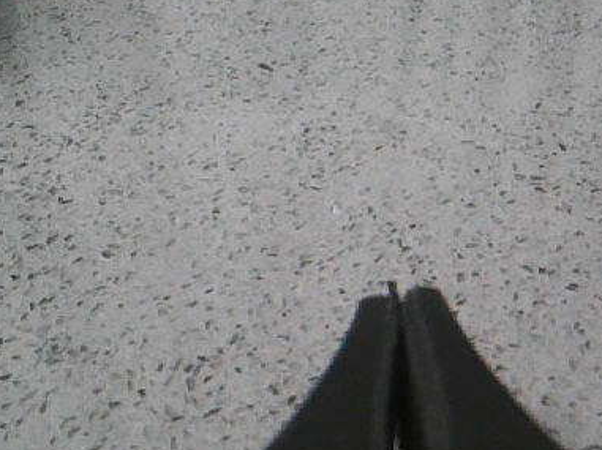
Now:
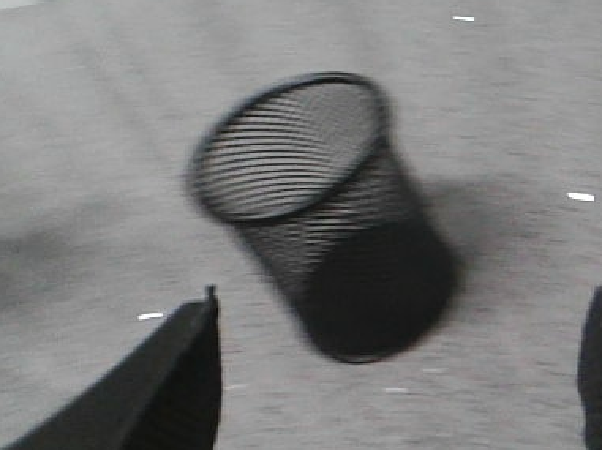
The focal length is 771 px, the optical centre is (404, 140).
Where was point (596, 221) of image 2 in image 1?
[153, 7]
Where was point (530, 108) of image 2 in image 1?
out of view
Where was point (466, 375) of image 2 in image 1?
out of view
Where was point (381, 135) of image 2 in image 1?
out of view
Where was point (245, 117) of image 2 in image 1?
out of view
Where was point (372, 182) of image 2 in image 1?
out of view
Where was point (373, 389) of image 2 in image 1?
out of view
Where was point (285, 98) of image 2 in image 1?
out of view
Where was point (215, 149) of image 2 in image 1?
out of view
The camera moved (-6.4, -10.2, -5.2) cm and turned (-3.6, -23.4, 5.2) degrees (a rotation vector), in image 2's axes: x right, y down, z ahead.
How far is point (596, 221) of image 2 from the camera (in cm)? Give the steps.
In image 1: (153, 7)
Lens distortion: small
Corrected for the turn = (153, 7) rotated by (3.6, 23.4, -5.2) degrees = (462, -28)
Disparity in y = -28 - 221 = -249 px
Pixels from centre = -28 - 140 = -168 px
Depth = (focal length * move down - pixels from centre * move ahead) / disparity = (771 * (-10.2) - (-168) * (-5.2)) / (-249) = (-7864.2 - 873.6) / (-249) = -8737.8 / (-249) = 35.1 cm
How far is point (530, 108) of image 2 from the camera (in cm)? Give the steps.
In image 1: out of view, so can't triangulate
Estimated depth ≈ 43.2 cm
